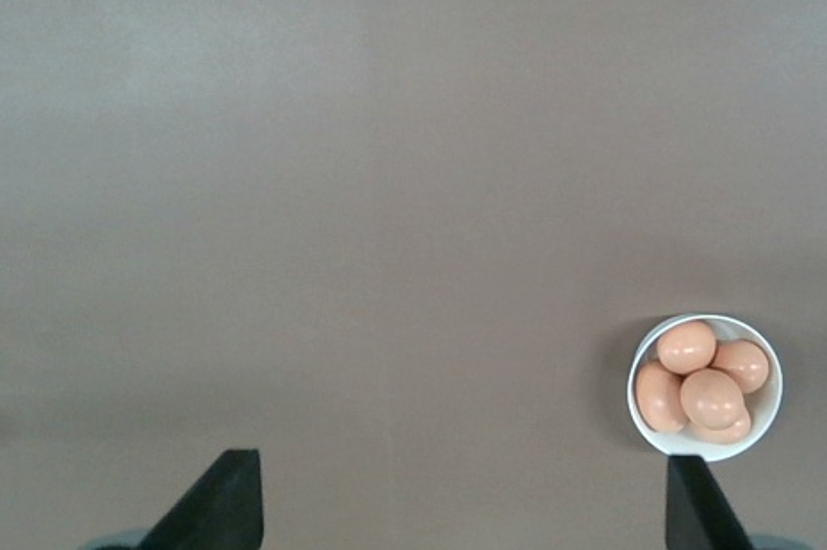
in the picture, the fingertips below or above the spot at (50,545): above
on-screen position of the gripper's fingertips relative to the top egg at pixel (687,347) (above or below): below
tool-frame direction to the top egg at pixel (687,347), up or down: down
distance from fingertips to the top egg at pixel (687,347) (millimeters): 381
